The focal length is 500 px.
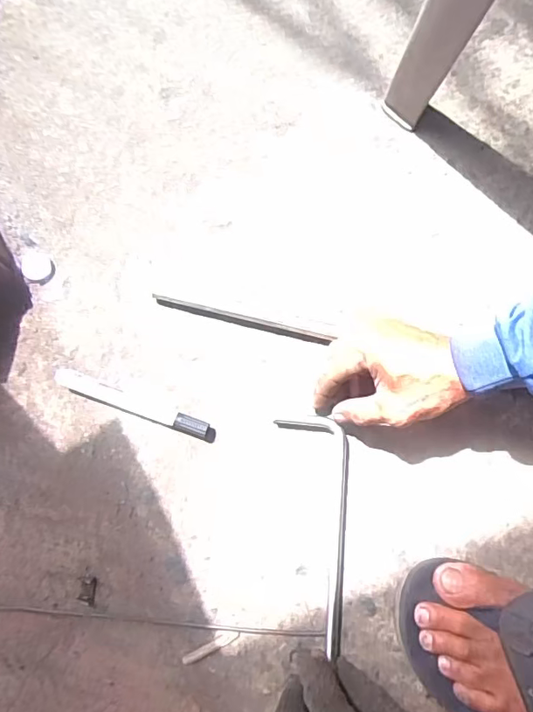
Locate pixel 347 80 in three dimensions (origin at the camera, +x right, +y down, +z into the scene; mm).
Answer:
(85, -288, 528)

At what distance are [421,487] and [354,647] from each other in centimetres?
13.9

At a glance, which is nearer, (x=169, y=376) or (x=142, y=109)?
(x=169, y=376)

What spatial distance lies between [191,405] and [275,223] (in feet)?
0.636

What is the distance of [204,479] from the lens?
435mm

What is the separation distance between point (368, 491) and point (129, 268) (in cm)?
29.9

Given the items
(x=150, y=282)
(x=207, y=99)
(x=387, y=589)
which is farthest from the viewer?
(x=207, y=99)

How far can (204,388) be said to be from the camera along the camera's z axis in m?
0.454

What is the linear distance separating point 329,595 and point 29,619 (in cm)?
24.5

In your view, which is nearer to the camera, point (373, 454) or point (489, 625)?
point (489, 625)

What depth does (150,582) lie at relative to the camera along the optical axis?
41.9 cm

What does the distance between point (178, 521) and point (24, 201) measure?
1.100 feet

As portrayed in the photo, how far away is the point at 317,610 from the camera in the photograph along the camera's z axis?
16.13 inches

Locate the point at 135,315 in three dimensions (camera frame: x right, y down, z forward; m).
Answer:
(-0.121, -0.037, 0.464)

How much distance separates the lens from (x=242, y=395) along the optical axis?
452 millimetres

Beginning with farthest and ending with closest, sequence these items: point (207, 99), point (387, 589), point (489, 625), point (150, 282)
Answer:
point (207, 99) > point (150, 282) > point (387, 589) > point (489, 625)

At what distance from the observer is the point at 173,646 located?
0.406 metres

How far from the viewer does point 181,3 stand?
0.545 meters

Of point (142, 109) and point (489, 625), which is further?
point (142, 109)

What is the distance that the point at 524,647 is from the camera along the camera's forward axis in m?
0.355

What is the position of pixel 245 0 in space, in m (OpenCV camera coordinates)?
(-0.022, -0.386, 0.547)

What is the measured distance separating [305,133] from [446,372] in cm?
29.7

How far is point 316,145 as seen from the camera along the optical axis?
51.2cm
